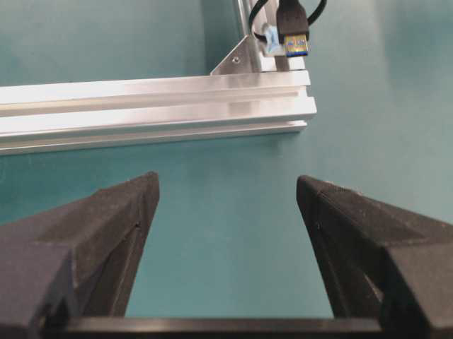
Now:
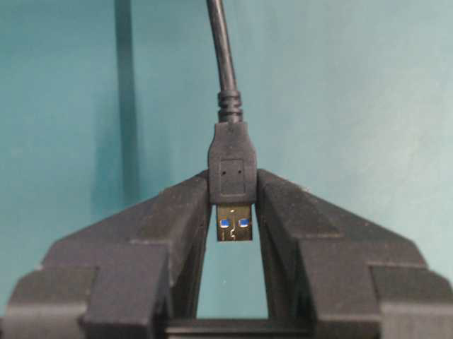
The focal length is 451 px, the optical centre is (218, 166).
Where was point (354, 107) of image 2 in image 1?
hidden
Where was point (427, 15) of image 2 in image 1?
[427, 152]
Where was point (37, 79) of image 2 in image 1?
[159, 201]
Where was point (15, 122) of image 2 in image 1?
hidden
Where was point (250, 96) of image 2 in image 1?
hidden
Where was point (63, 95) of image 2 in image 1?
[176, 211]
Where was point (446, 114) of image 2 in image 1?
out of view
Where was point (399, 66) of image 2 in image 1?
[414, 188]
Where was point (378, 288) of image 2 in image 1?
on the gripper
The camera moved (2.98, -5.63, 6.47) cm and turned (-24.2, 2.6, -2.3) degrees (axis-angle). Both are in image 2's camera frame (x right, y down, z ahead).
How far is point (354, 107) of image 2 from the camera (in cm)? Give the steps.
In image 1: hidden, so can't triangulate
Estimated depth ≈ 21.7 cm
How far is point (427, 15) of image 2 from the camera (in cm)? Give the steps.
In image 1: (427, 152)
Lens distortion: small
Corrected for the turn = (427, 152) rotated by (24.2, -2.6, 2.3) degrees = (427, -42)
Parallax in y = -42 − 15 = -57 px
Pixels from centre = -42 − 166 = -208 px
Depth = (focal length × move down − pixels from centre × move ahead) / parallax = (451 × (-5.63) − (-208) × 6.47) / (-57) = (-2539.13 − (-1345.76)) / (-57) = -1193.37 / (-57) = 20.9 cm
